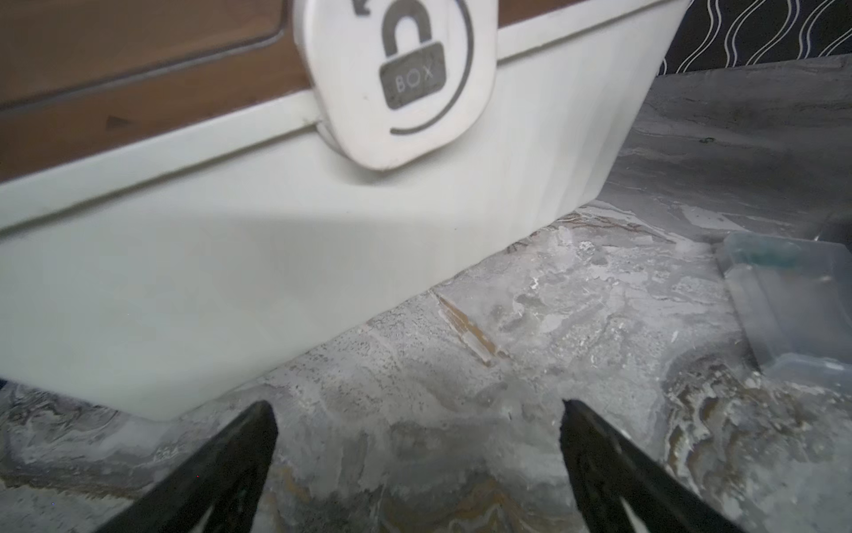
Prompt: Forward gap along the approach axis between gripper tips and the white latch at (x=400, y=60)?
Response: 0.024 metres

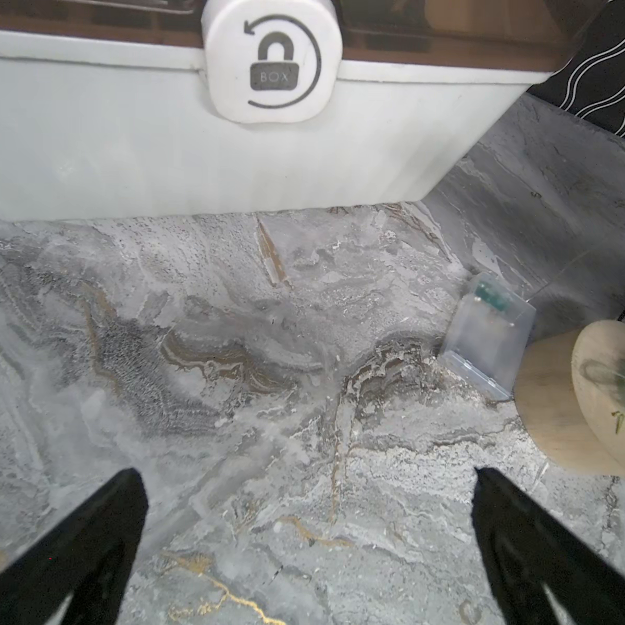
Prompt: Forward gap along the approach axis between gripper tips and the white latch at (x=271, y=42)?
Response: 0.084 metres

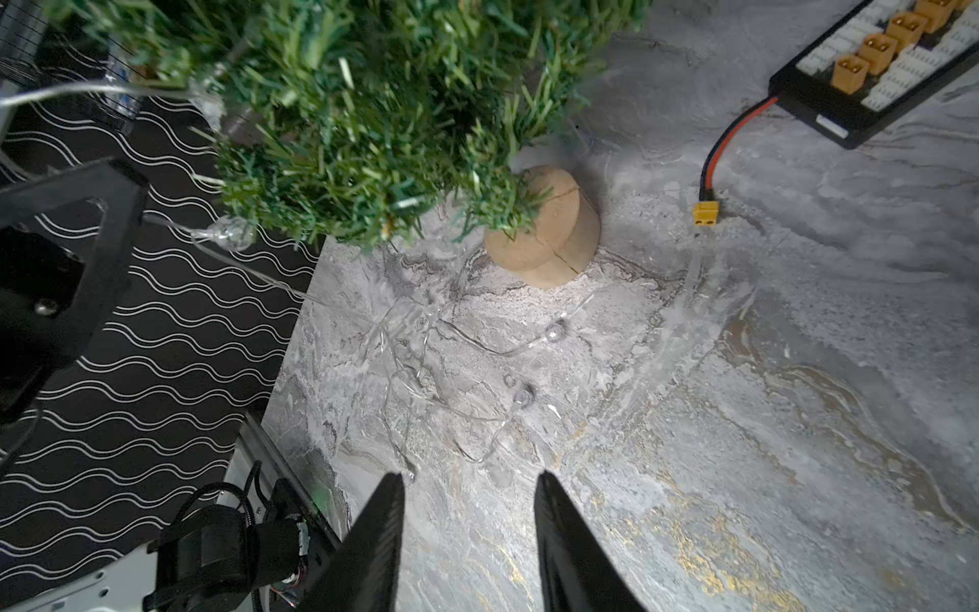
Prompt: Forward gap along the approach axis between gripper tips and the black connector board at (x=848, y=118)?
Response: 0.173 metres

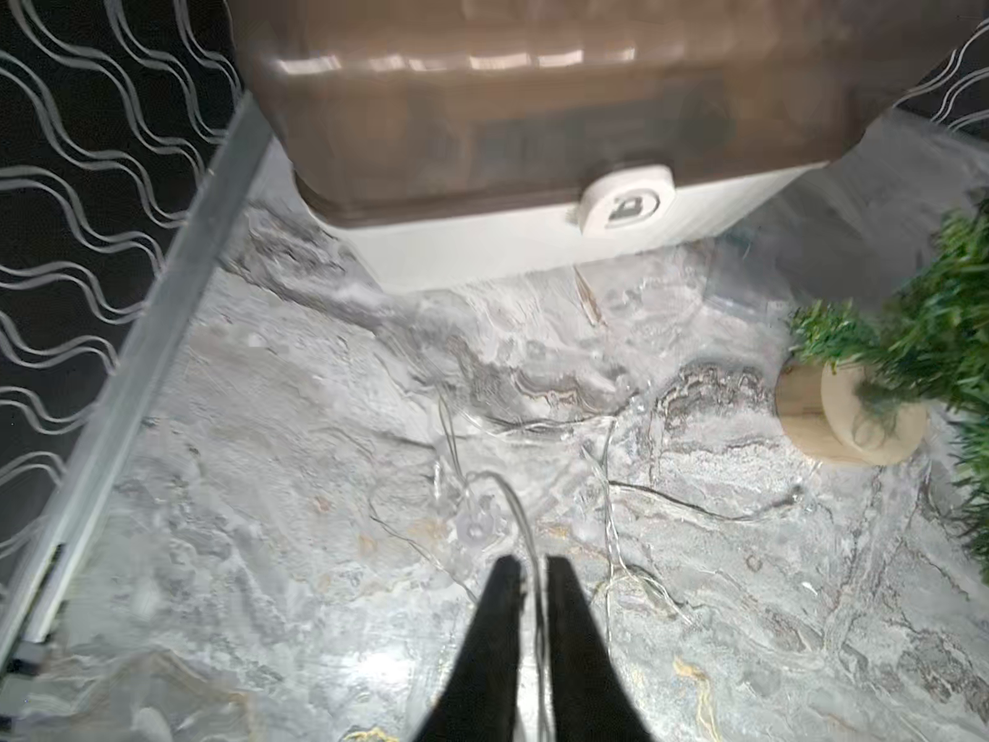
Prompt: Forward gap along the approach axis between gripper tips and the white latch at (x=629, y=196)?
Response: 0.160 metres

